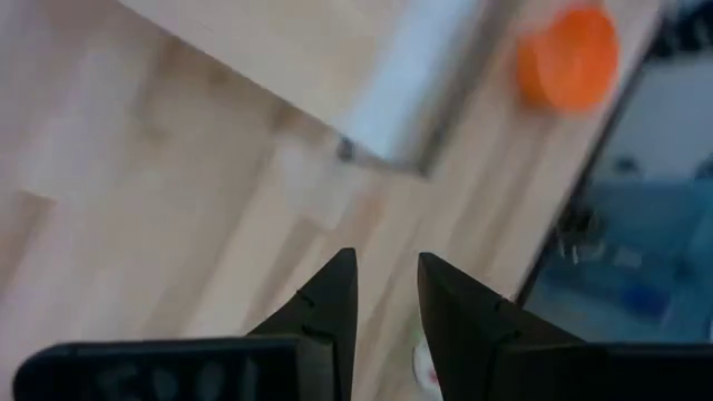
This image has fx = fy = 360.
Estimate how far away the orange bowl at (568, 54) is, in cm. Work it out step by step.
Actual size ≈ 13.3 cm
Edge pixels: (517, 58), (617, 58)
Apparent size = 617 - 517 = 100 px
Distance from the camera = focal length · actual size / apparent size = 360 · 13.3 / 100 = 47.9 cm
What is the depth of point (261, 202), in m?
0.380
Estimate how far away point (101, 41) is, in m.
0.313
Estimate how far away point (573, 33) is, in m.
0.472
